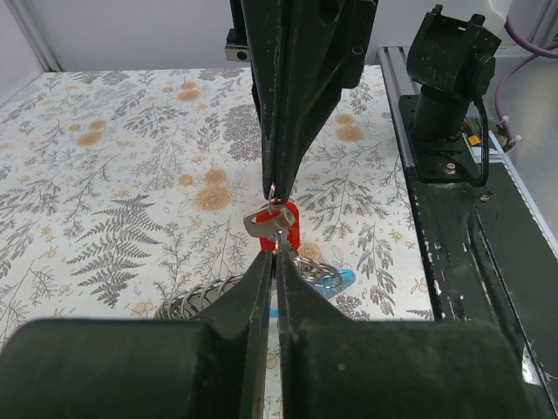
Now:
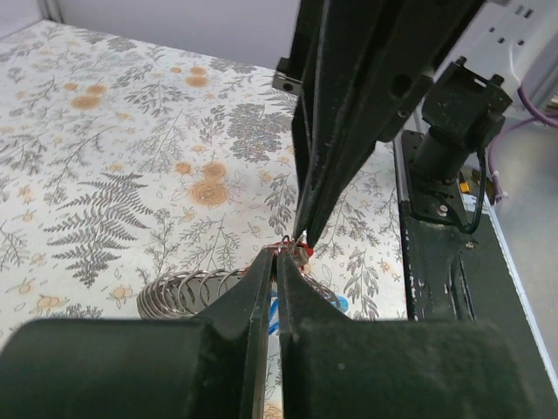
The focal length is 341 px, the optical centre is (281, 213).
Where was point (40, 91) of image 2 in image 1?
[48, 137]
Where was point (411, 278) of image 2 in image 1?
[426, 242]
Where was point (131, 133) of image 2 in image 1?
[133, 158]
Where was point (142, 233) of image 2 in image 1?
[155, 248]
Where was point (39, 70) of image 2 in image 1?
[45, 118]
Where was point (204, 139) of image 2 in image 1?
[202, 148]
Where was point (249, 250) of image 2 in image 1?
[257, 246]
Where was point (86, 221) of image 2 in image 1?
[103, 247]
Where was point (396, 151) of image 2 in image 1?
[395, 119]
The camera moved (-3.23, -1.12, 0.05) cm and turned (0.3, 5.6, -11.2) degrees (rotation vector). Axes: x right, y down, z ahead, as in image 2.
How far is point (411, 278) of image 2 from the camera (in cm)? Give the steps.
Match in image 1: (426, 242)
Lens distortion: small
Without the rotation = (426, 242) rotated by (-0.3, -5.6, 11.2) degrees = (380, 266)
Disparity in x = 380 - 411 = -31 px
Pixels from centre = 380 - 281 = 99 px
Depth = (focal length * move right - pixels from centre * move ahead) / disparity = (341 * (-3.23) - 99 * 0.05) / (-31) = (-1101.43 - 4.95) / (-31) = -1106.38 / (-31) = 35.7 cm
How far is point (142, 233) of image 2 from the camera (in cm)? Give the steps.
Match in image 1: (155, 248)
Lens distortion: small
Without the rotation = (155, 248) rotated by (-0.3, -5.6, 11.2) degrees = (111, 222)
Disparity in x = 111 - 142 = -31 px
Pixels from centre = 111 - 281 = -170 px
Depth = (focal length * move right - pixels from centre * move ahead) / disparity = (341 * (-3.23) - (-170) * 0.05) / (-31) = (-1101.43 - (-8.5)) / (-31) = -1092.93 / (-31) = 35.3 cm
